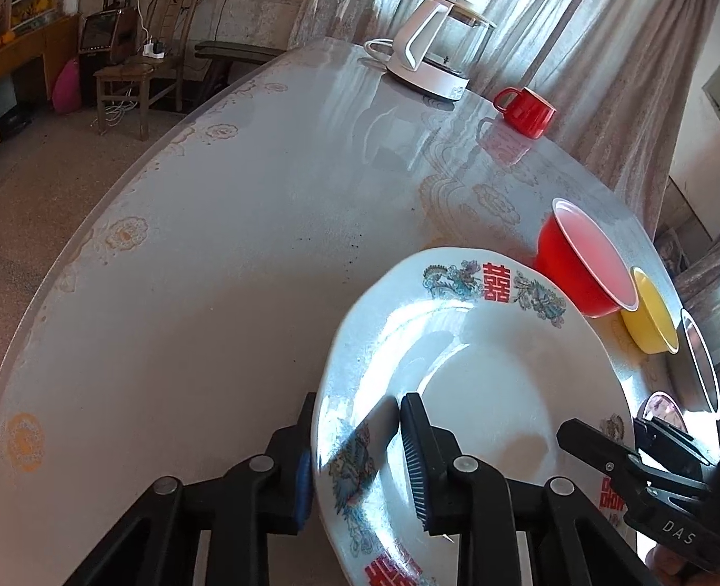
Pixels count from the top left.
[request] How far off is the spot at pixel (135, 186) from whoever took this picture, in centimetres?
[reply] 16.0 cm
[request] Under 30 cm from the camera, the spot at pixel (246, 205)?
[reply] yes
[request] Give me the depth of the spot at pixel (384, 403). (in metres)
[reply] 0.115 m
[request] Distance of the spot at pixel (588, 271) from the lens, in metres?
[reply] 0.185 m
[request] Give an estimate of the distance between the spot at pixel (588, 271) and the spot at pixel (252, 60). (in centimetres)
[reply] 165.7 cm
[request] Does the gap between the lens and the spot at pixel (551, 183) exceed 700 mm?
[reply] no
